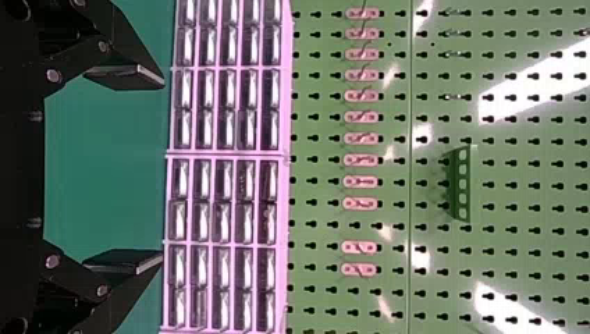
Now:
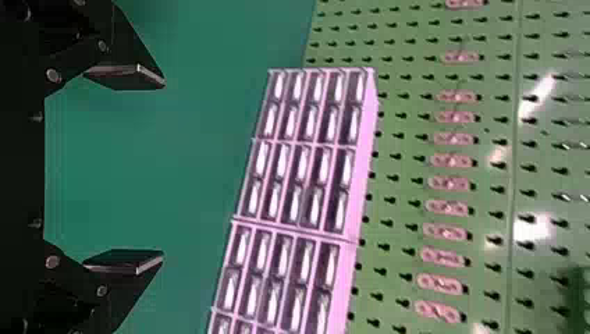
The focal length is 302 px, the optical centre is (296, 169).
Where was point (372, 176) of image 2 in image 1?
[294, 96]
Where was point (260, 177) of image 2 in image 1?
[188, 107]
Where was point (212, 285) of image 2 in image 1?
[159, 220]
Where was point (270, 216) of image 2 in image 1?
[206, 144]
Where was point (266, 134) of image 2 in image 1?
[186, 61]
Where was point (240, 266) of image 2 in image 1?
[184, 197]
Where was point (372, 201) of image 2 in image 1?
[297, 119]
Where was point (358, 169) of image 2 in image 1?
[284, 88]
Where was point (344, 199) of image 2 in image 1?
[276, 118]
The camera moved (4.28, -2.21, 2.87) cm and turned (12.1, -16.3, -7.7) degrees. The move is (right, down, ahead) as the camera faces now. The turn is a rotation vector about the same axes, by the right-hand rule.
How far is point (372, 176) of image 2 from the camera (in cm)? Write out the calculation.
In image 1: (294, 96)
Lens distortion: small
Without the rotation = (294, 96) rotated by (-12.1, 16.3, 7.7) degrees = (387, 166)
Parallax in x = 387 - 372 = 15 px
Pixels from centre = 387 - 296 = 91 px
Depth = (focal length * move right - pixels from centre * move ahead) / parallax = (302 * 4.28 - 91 * 2.87) / 15 = (1292.56 - 261.17) / 15 = 1031.39 / 15 = 68.8 cm
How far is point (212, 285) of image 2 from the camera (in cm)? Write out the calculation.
In image 1: (159, 220)
Lens distortion: small
Without the rotation = (159, 220) rotated by (-12.1, 16.3, 7.7) degrees = (239, 269)
Parallax in x = 239 - 212 = 27 px
Pixels from centre = 239 - 296 = -57 px
Depth = (focal length * move right - pixels from centre * move ahead) / parallax = (302 * 4.28 - (-57) * 2.87) / 27 = (1292.56 - (-163.59)) / 27 = 1456.15 / 27 = 53.9 cm
